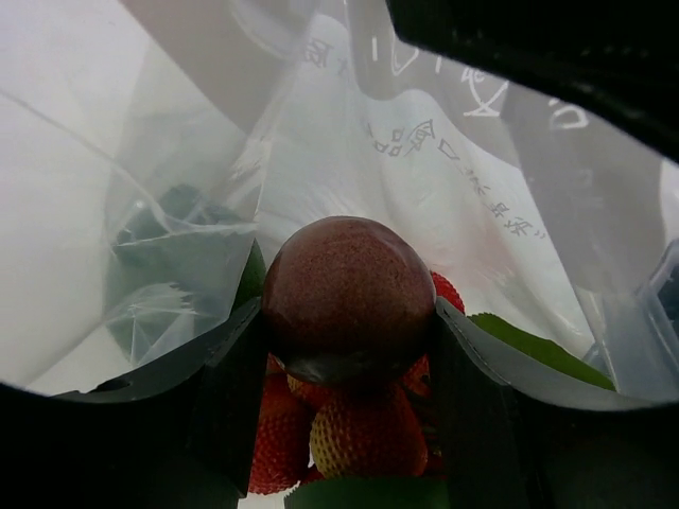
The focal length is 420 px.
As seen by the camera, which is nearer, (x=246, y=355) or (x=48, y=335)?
(x=246, y=355)

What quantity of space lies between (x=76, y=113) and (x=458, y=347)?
0.717 ft

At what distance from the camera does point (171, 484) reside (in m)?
0.069

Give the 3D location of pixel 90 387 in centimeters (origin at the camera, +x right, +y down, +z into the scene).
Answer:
(-12.5, 6.5, 20.2)

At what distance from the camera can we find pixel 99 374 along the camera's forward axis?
0.666 feet

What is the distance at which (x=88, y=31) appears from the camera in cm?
21.4

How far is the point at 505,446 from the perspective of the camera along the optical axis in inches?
2.75

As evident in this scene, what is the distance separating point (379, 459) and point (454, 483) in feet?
0.073

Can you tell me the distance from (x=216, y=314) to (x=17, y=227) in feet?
0.364

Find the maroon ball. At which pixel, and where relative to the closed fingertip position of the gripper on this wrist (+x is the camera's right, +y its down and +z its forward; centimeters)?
(345, 270), offset (-0.1, -1.5, -3.1)

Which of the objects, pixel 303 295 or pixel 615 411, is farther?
pixel 303 295

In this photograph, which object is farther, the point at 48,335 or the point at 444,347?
the point at 48,335

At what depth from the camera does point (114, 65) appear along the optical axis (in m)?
0.215

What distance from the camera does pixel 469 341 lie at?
100 millimetres

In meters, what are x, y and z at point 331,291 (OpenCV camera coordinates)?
(-0.004, 0.010, 0.116)

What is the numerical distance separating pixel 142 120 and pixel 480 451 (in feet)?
0.715

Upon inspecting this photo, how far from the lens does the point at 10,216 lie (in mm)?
198

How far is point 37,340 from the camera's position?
0.197m
